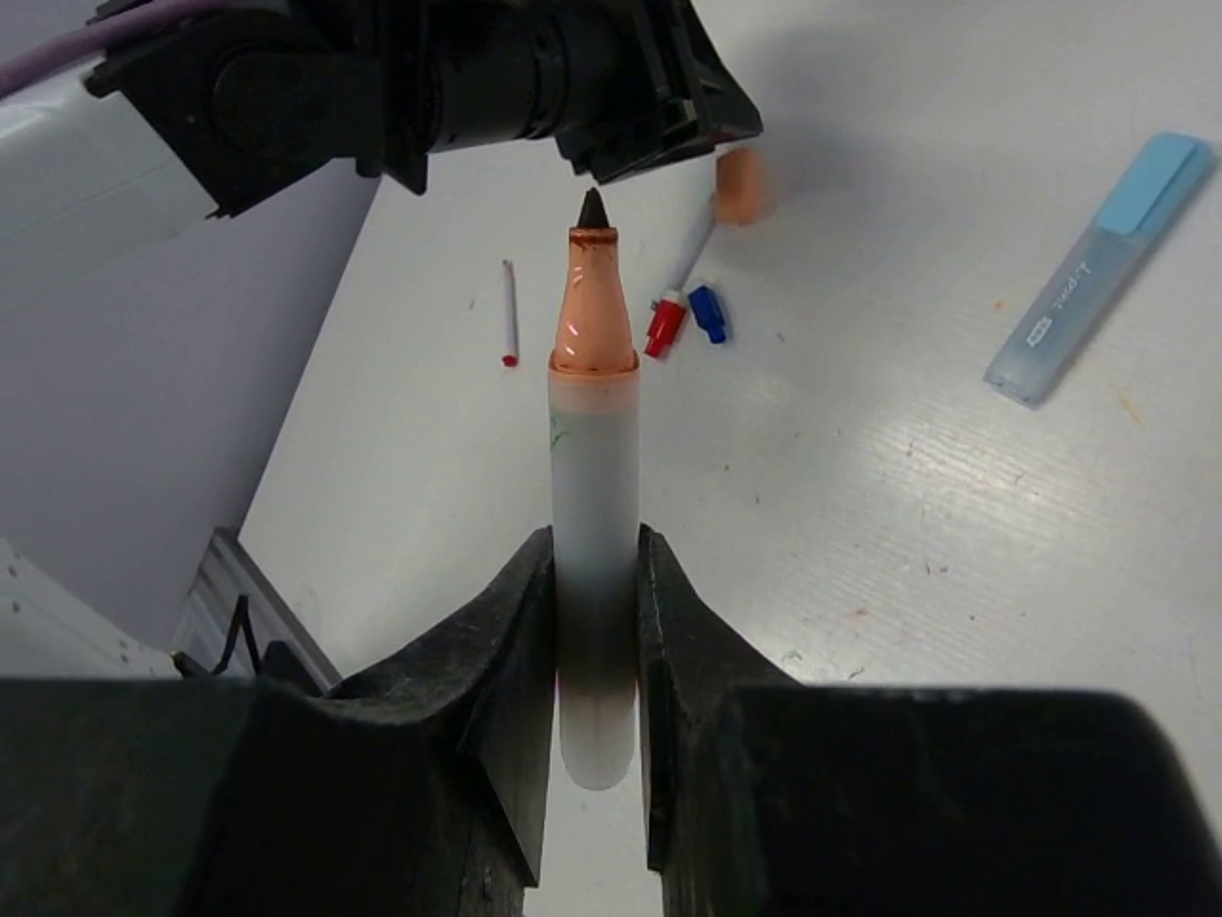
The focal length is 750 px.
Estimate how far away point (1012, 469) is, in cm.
31.5
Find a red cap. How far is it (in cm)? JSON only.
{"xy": [669, 319], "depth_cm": 44.2}
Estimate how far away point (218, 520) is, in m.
0.781
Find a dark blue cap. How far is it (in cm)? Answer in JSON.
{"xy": [701, 300], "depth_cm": 42.4}
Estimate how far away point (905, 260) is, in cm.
36.5
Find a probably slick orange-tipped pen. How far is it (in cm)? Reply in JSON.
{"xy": [596, 363], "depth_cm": 11.2}
